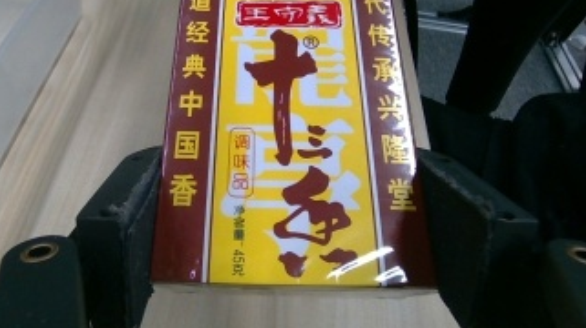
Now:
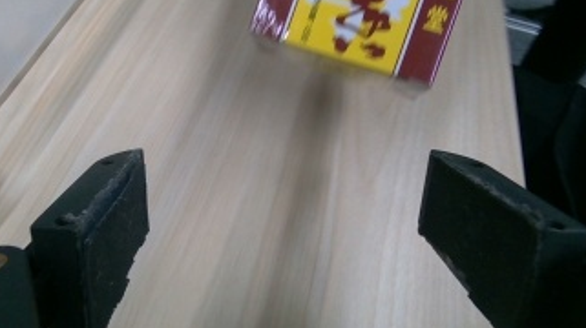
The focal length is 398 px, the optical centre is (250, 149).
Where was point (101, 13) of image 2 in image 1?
[37, 147]
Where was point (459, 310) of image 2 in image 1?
out of view
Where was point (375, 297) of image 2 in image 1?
out of view
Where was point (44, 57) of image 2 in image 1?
out of view
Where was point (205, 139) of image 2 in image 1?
hidden
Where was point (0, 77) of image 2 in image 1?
out of view
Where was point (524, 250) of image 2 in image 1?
on the gripper
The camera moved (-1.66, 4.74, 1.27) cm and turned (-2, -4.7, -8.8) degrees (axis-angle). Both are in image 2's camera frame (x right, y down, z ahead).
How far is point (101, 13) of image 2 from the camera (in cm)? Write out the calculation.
In image 1: (37, 147)
Lens distortion: small
With the camera's turn undone = (37, 147) rotated by (2, 4.7, 8.8) degrees = (81, 105)
Disparity in y = 105 − 13 = 92 px
Pixels from centre = 105 − 149 = -44 px
Depth = (focal length × move down − pixels from centre × move ahead) / disparity = (398 × 4.74 − (-44) × 1.27) / 92 = (1886.52 − (-55.88)) / 92 = 1942.4 / 92 = 21.1 cm
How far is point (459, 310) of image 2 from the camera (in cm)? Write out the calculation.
In image 1: out of view, so can't triangulate
Depth by eye ≈ 14.3 cm
